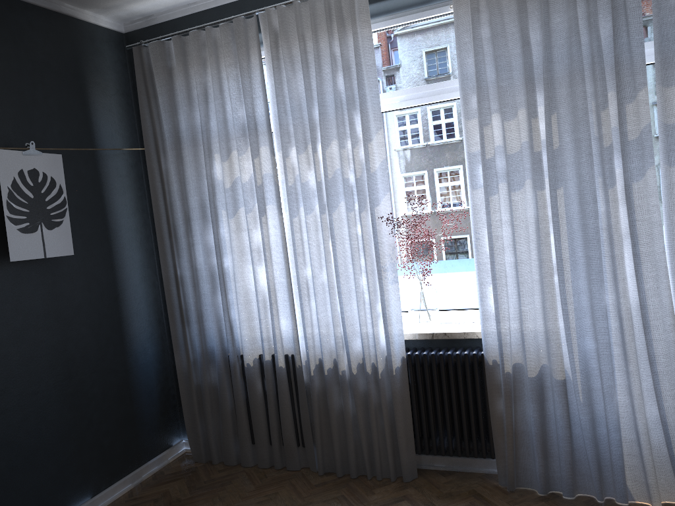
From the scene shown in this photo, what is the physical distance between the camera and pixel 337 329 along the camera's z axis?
3.39 metres

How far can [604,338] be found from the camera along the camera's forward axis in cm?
282

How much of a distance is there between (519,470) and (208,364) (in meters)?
2.01

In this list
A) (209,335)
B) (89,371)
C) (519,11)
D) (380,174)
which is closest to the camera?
(519,11)

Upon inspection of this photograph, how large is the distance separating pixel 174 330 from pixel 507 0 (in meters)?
2.78

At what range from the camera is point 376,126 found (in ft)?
10.5

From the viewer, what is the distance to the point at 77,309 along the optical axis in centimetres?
345

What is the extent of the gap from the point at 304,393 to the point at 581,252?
1.77 metres

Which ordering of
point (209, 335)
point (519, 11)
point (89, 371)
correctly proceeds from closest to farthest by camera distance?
1. point (519, 11)
2. point (89, 371)
3. point (209, 335)

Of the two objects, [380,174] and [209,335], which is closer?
[380,174]

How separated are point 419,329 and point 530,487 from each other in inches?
40.2

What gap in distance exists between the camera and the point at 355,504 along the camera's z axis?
3.17 metres

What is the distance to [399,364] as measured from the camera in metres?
3.30

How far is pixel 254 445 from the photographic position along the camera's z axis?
382cm

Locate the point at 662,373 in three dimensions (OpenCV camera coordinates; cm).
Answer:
(152, 52, 273)

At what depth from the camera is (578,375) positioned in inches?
114

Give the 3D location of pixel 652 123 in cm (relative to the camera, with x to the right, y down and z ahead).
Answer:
(163, -72, 302)

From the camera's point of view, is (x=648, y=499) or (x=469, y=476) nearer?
(x=648, y=499)

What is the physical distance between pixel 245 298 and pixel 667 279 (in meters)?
2.32

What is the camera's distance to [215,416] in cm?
390

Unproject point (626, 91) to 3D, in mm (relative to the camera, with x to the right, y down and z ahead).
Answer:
(1320, -782, 2669)

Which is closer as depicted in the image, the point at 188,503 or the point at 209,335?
the point at 188,503

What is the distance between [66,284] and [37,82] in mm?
1157
